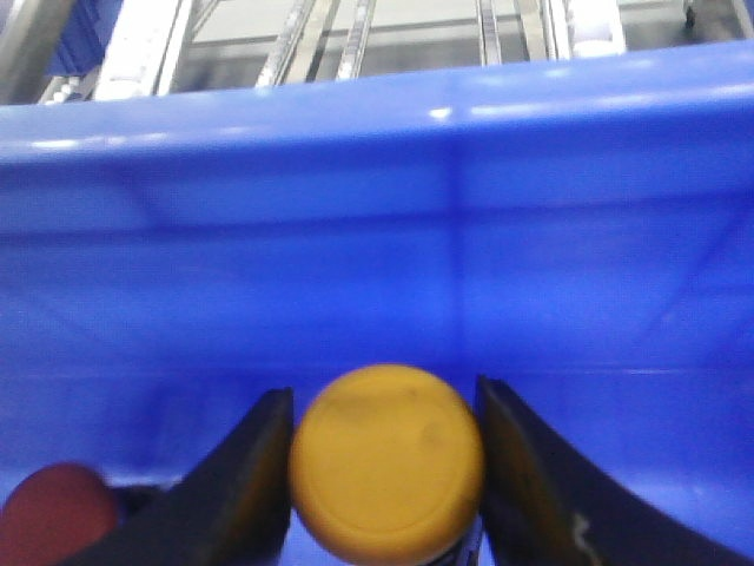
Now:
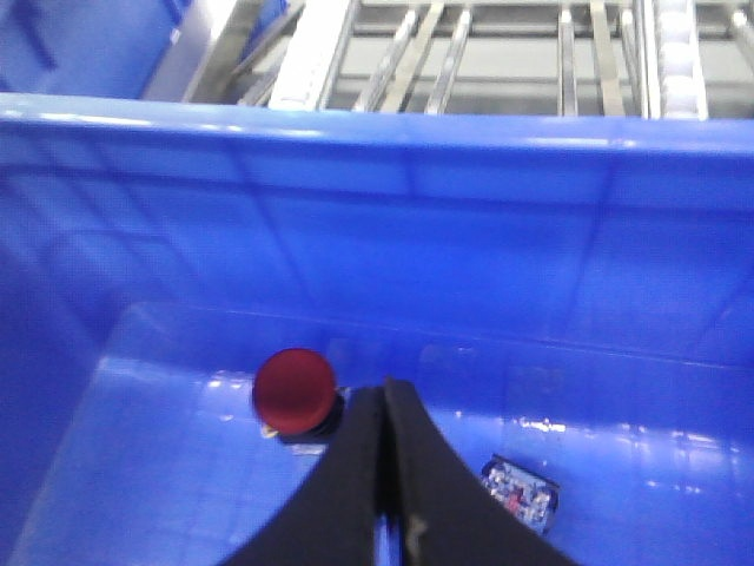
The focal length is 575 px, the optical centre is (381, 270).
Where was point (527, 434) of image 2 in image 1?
hidden
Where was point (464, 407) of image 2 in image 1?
hidden
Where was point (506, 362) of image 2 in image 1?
hidden
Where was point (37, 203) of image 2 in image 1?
out of view
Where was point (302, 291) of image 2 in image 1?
[107, 350]
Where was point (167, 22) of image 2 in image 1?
out of view
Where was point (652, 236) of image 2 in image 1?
[541, 242]
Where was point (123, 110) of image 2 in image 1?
out of view
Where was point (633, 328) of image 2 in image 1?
[548, 345]
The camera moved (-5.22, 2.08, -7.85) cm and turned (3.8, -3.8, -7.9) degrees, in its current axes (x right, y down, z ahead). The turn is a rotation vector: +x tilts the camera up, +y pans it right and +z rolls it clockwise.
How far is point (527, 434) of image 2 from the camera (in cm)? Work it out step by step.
Same point in image 1: hidden, so can't triangulate
Depth by eye ≈ 28.8 cm
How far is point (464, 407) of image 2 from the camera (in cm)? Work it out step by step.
Same point in image 1: hidden, so can't triangulate
Depth by eye ≈ 29.9 cm
